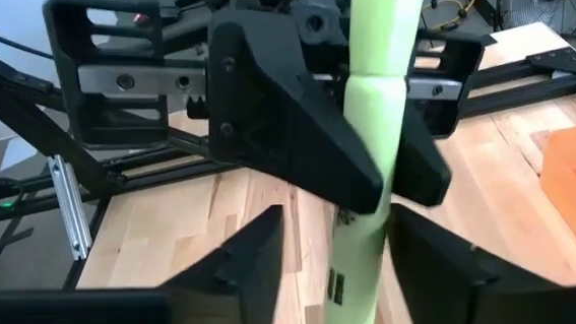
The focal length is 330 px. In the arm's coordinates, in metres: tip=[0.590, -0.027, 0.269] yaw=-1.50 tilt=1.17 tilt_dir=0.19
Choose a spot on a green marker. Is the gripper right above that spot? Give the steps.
Green marker: at (380, 120)
Spot straight below the gripper: (338, 217)
Offset right in the picture ≈ 0.018 m
Offset up in the picture ≈ 0.005 m
Picture right, in the arm's axes = (cos(yaw), sin(yaw)) = (cos(-1.50), sin(-1.50)) = (0.071, -0.997)
Picture up, in the arm's axes = (-sin(yaw), cos(yaw)) = (0.997, 0.071)
Move = offset right × picture right + offset up × picture up = 0.018 × (0.071, -0.997) + 0.005 × (0.997, 0.071) = (0.006, -0.018) m
Goal = tip + move = (0.590, -0.027) + (0.006, -0.018) = (0.596, -0.045) m
Distance to move = √(0.006² + (-0.018)²) = 0.019 m
Lined up (within 0.02 m)? 0.019 < 0.02, so yes
